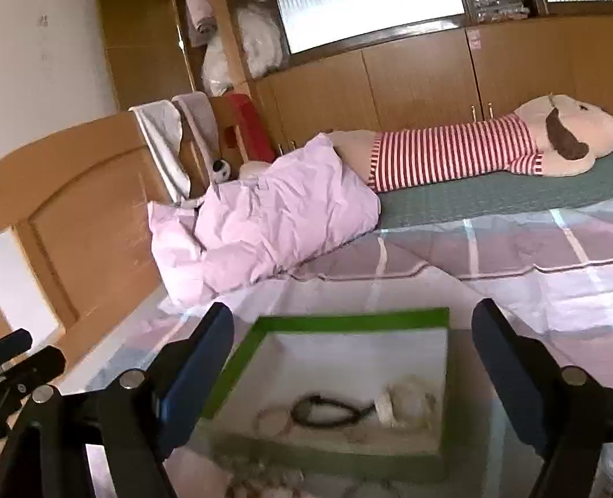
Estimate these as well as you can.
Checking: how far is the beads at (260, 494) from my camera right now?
32.1 cm
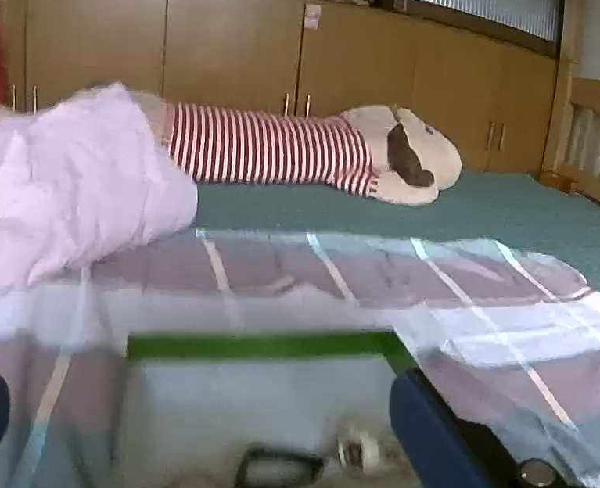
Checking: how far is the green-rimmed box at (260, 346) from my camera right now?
46.2 cm
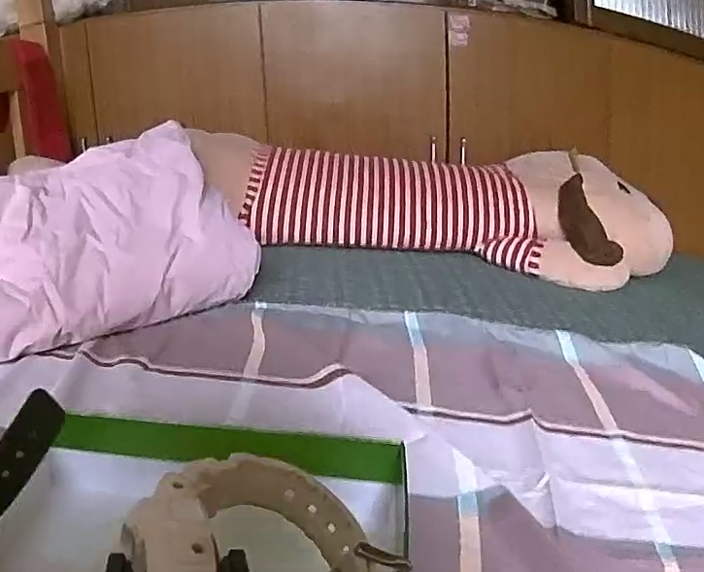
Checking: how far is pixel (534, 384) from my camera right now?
62.5 cm
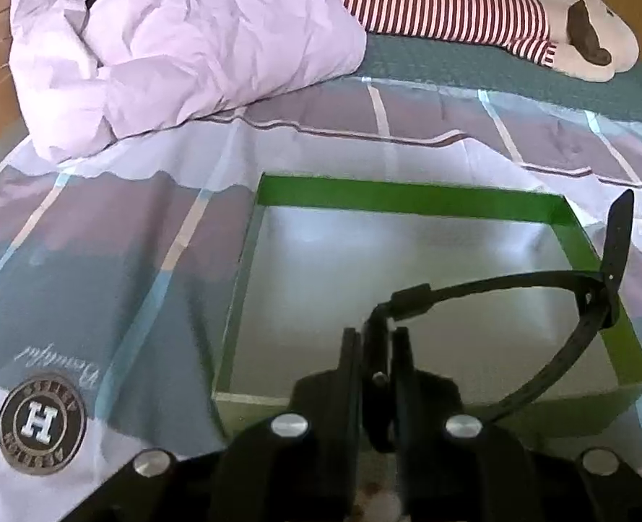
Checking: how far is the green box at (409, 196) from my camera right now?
36.8 cm
